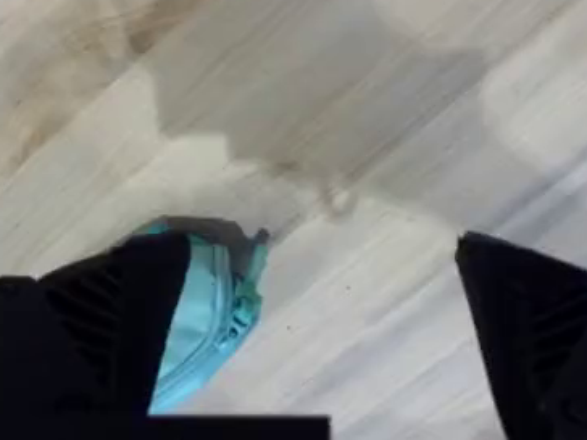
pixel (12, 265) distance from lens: 0.371 m
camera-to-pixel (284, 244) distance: 0.376 m
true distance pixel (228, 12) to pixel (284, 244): 0.143 m
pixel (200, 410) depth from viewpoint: 0.421 m
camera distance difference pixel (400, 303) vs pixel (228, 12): 0.075 m
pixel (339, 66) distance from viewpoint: 0.336 m
